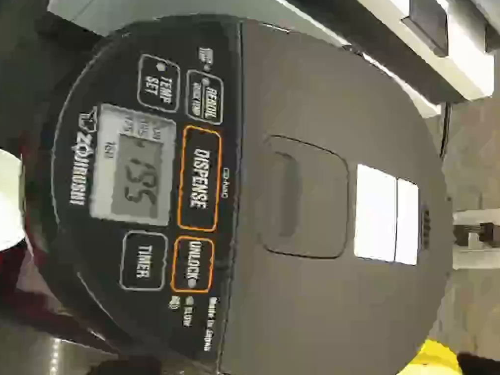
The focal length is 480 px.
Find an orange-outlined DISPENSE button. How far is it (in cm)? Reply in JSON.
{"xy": [202, 144], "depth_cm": 20.4}
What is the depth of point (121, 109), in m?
0.183
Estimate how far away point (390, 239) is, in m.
0.289
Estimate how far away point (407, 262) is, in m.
0.304
